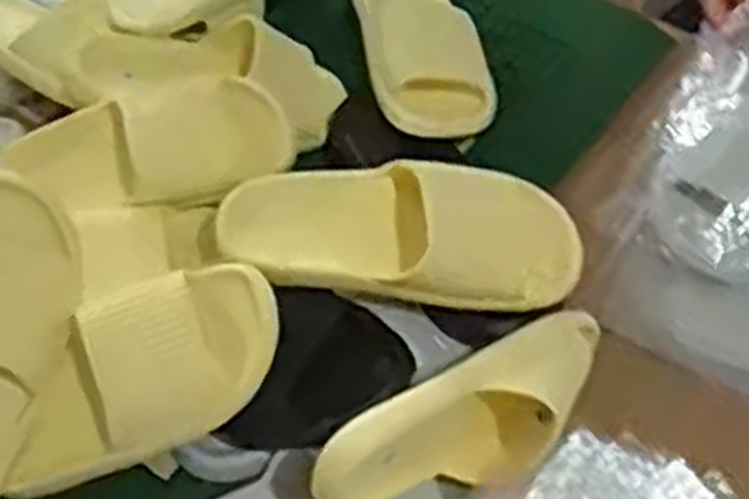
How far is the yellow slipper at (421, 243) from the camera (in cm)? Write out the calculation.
Edges: (218, 206), (583, 255)
True size across the line of sight ≈ 25.8 cm
Apparent size = √((583 - 218)² + (255 - 206)²) = 368 px
Focal length ≈ 1040 px
Depth = focal length · true size / apparent size = 1040 · 25.8 / 368 = 72.9 cm
